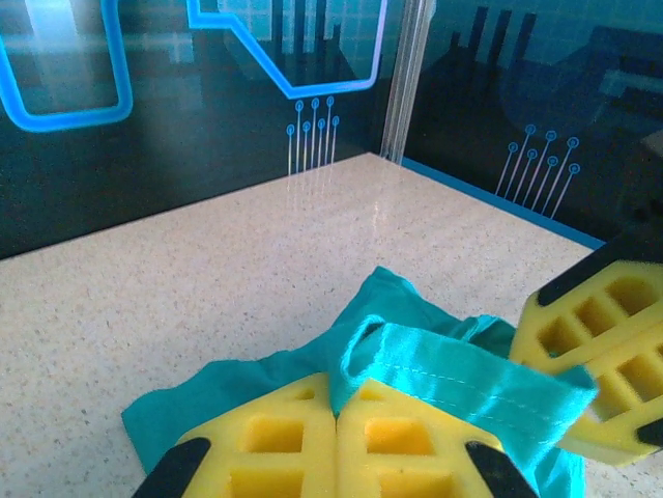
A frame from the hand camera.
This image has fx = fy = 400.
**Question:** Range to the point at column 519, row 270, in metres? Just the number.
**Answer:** 0.561

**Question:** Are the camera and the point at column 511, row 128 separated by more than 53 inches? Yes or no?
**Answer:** No.

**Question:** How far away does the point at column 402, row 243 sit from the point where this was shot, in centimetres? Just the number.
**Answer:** 59.2

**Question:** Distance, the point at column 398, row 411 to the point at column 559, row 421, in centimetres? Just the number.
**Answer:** 5.4

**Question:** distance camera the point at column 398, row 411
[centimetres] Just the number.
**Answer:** 7.2

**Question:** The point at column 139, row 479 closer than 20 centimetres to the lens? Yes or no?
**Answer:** No.

